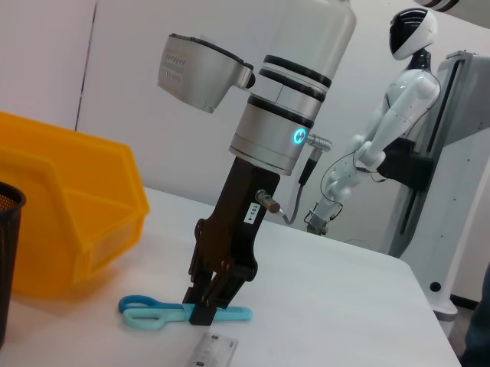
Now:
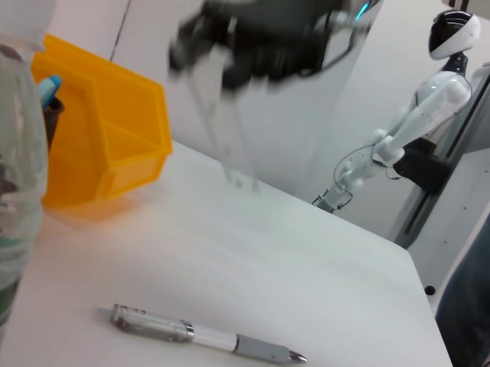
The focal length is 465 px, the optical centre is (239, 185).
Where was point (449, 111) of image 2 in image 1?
[421, 108]
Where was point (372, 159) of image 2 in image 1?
[355, 166]
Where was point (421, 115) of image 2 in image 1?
[395, 116]
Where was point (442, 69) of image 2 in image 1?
[408, 67]
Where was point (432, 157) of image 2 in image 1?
[414, 155]
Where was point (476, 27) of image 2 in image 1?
[433, 23]
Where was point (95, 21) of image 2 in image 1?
[54, 84]
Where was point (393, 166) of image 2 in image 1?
[377, 169]
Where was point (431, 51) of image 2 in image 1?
[393, 52]
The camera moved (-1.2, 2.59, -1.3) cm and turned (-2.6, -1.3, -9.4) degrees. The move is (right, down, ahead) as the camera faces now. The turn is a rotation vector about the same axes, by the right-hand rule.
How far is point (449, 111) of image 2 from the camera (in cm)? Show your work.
In image 1: (421, 108)
Lens distortion: small
Corrected for the turn = (421, 108) rotated by (2.6, 1.3, 9.4) degrees = (447, 118)
Shift in y = 118 - 111 = 7 px, too small to triangulate
Depth by eye ≈ 174.7 cm
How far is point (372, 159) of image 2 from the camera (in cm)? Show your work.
In image 1: (355, 166)
Lens distortion: small
Corrected for the turn = (355, 166) rotated by (2.6, 1.3, 9.4) degrees = (370, 165)
Shift in y = 165 - 159 = 6 px, too small to triangulate
Depth by eye ≈ 183.0 cm
